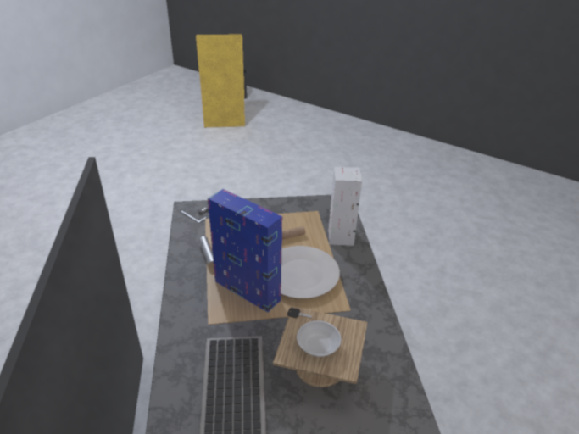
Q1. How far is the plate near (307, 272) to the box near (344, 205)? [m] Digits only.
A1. 0.21

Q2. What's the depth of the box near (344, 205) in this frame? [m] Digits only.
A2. 1.39

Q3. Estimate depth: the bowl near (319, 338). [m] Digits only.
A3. 1.08

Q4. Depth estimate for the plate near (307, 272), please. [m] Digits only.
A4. 1.36

